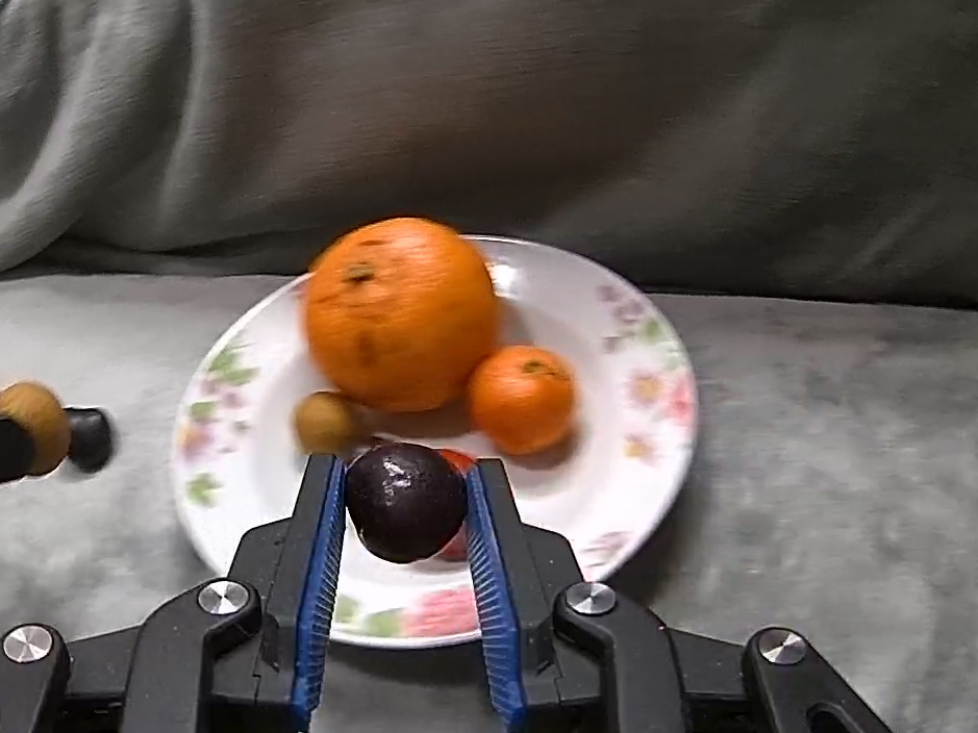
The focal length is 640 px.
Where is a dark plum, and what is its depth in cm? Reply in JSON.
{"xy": [405, 500], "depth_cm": 11.6}
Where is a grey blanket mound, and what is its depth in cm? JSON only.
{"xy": [683, 62], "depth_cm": 21.4}
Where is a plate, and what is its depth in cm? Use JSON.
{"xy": [608, 485], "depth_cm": 18.8}
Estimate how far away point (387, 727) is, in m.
0.16
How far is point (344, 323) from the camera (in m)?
0.22
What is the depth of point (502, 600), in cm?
8.2
